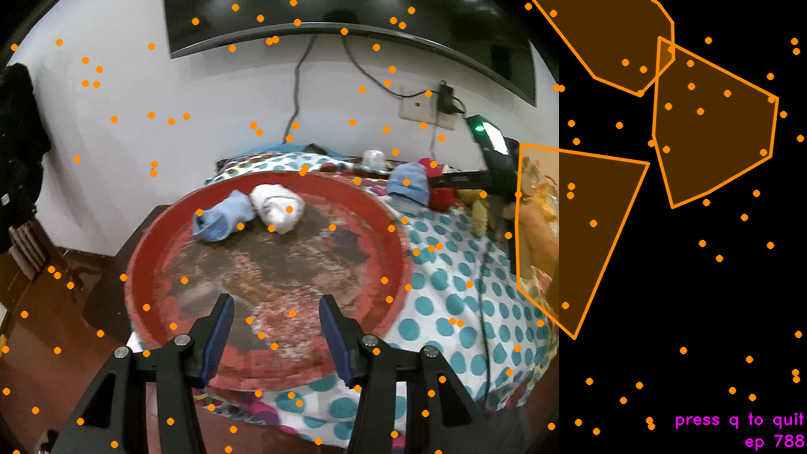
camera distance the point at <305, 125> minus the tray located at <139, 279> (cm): 25.2
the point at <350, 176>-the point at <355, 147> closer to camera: point at <350, 176>
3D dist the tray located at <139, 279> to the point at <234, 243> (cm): 13.2
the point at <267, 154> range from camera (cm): 45.7
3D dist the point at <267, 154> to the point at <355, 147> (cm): 22.4
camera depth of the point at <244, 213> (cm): 27.7
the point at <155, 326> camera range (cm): 17.9
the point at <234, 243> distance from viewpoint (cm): 28.0
